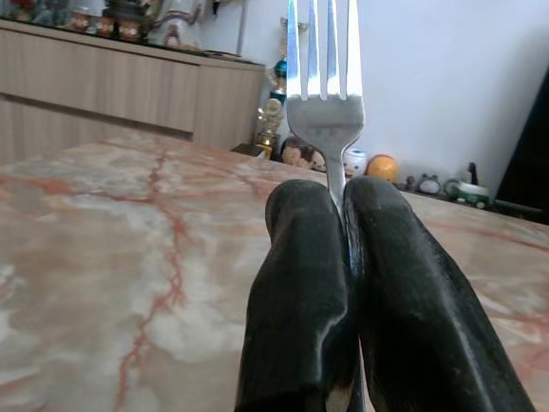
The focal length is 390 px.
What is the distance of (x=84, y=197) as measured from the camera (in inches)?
16.76

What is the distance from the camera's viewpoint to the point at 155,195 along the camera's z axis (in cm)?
47.3

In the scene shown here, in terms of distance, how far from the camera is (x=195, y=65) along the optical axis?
82.3cm

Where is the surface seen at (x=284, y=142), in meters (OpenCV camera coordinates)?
(0.033, -0.228, 1.349)

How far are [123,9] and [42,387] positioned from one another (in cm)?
91.7

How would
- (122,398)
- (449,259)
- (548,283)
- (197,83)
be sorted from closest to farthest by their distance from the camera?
(449,259), (122,398), (548,283), (197,83)

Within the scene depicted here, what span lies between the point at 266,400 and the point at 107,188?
446mm

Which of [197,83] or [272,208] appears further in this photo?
[197,83]

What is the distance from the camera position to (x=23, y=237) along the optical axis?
0.331 meters

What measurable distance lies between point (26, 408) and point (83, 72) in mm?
854

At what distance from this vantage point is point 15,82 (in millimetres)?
907

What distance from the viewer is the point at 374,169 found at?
131.2cm

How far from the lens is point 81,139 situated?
92.5cm

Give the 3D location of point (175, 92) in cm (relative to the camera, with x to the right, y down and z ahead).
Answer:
(-22.5, -25.7, 84.7)

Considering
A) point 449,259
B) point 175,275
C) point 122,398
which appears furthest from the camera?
point 175,275

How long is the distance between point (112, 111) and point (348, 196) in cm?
92.4

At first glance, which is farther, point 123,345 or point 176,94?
point 176,94

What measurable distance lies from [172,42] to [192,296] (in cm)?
97.2

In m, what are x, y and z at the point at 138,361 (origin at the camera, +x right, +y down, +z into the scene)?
(-0.084, 0.095, 0.232)

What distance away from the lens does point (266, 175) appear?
64.6cm

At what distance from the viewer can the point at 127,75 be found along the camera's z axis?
0.853 meters

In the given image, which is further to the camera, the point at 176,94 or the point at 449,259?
the point at 176,94

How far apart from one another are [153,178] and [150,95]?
0.414 meters
